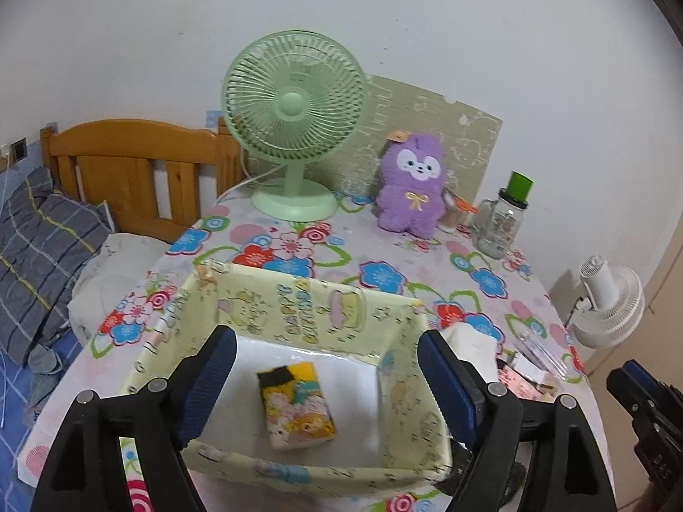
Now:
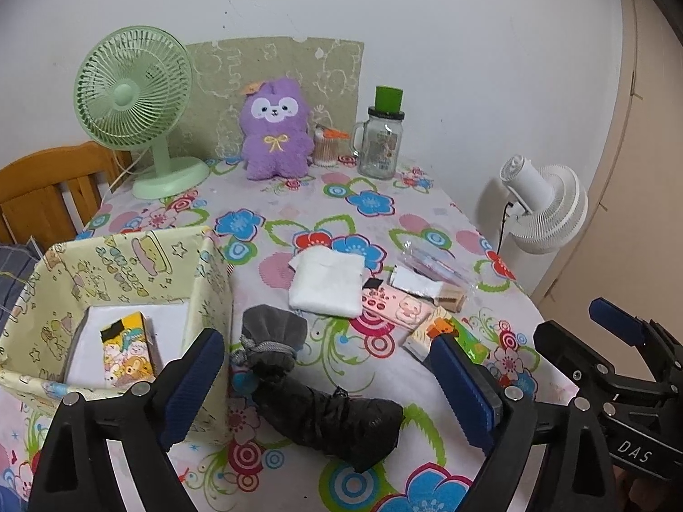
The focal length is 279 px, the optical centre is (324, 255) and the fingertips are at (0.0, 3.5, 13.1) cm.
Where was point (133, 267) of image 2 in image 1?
[317, 316]
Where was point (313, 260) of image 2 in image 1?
[464, 338]
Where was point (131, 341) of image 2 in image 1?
[307, 395]
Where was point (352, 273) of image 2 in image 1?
[491, 355]
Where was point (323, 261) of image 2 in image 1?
[473, 341]
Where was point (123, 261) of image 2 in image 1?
[308, 306]
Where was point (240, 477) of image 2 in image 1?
out of view
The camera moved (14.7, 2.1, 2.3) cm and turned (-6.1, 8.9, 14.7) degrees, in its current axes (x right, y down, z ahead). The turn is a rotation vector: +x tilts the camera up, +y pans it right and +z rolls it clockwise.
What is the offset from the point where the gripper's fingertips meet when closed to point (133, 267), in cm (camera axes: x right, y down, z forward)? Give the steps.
Same point in image 1: (317, 316)
Lens distortion: too large to triangulate
Depth ≈ 21.7 cm
Right of the camera ≈ -18.0 cm
Down from the camera ≈ 1.1 cm
Offset = (right, down, depth) - fingertips = (-18.0, 1.1, 21.7) - (0.0, 3.5, 13.1) = (-18.0, -2.4, 8.6) cm
Between the fingers? no
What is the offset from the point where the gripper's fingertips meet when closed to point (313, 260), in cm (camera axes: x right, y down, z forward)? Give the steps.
Same point in image 1: (464, 338)
Lens distortion: too large to triangulate
Depth ≈ 30.1 cm
Right of the camera = (x - centre x) × depth / focal length = (313 - 324) × 30.1 / 279 = -1.2 cm
Down from the camera = (y - centre y) × depth / focal length = (260 - 255) × 30.1 / 279 = 0.5 cm
Offset = (right, down, depth) - fingertips = (-1.2, 0.5, 30.1) - (0.0, 3.5, 13.1) = (-1.2, -3.0, 17.0) cm
Between the fingers? no
